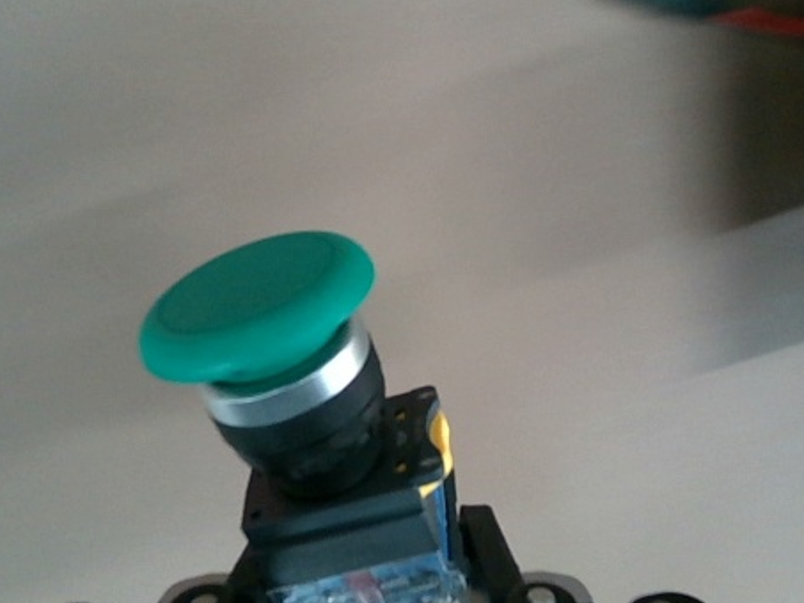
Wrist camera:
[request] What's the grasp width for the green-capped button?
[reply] 3.7 centimetres
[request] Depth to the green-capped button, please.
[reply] 10.1 centimetres
